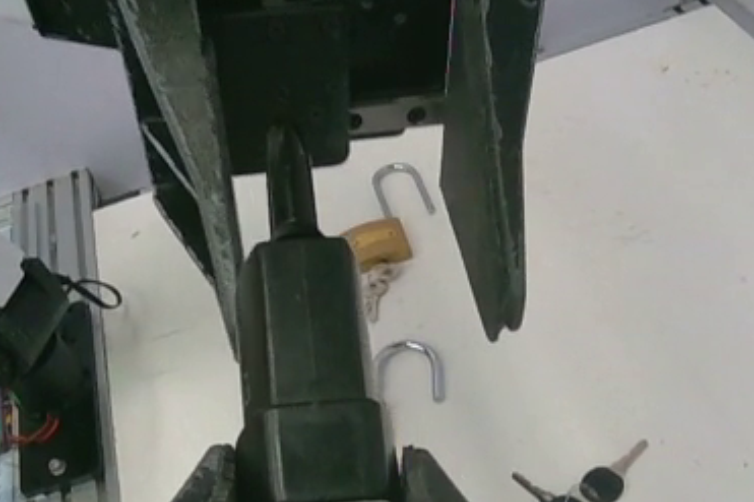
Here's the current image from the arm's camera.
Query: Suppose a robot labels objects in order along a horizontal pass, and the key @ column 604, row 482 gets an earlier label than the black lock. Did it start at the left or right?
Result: Right.
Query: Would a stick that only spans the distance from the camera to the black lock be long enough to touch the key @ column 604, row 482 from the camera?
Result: No.
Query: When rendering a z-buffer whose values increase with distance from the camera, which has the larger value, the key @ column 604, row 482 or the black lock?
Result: The key.
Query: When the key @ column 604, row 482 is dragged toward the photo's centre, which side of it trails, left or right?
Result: Right.
